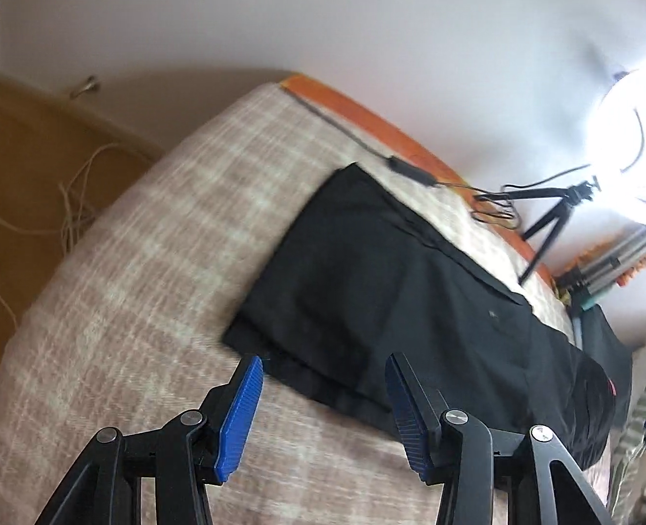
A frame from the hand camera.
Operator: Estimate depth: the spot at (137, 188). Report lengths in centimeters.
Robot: ~18.5cm
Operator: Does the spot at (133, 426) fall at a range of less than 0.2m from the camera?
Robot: yes
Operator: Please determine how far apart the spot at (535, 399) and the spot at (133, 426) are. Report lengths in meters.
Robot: ~0.379m
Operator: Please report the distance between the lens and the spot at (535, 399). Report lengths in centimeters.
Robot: ~25.5cm
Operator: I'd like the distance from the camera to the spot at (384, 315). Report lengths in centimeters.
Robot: ~20.7cm
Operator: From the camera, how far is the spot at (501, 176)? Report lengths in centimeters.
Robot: ~42.1cm
